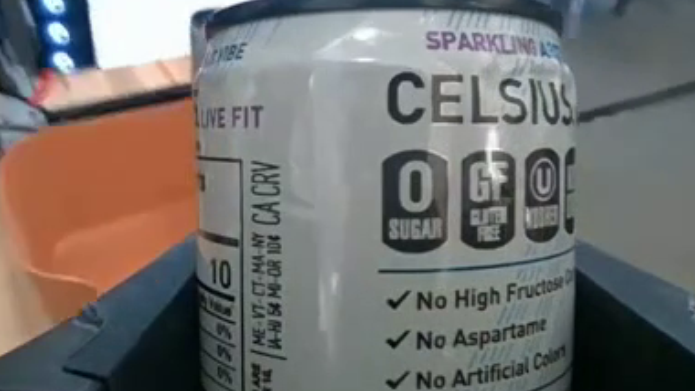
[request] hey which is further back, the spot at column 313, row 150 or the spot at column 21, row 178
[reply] spot at column 21, row 178
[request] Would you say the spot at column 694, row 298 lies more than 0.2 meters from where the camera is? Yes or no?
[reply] No.
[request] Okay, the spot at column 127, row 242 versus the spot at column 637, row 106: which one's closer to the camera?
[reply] spot at column 127, row 242
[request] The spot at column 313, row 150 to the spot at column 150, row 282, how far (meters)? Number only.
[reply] 0.032
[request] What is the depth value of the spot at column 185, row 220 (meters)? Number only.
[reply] 0.601
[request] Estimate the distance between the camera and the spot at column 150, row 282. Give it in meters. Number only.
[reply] 0.081
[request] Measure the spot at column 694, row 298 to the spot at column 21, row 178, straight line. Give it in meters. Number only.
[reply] 0.520
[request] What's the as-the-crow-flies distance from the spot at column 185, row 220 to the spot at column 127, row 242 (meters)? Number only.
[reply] 0.061
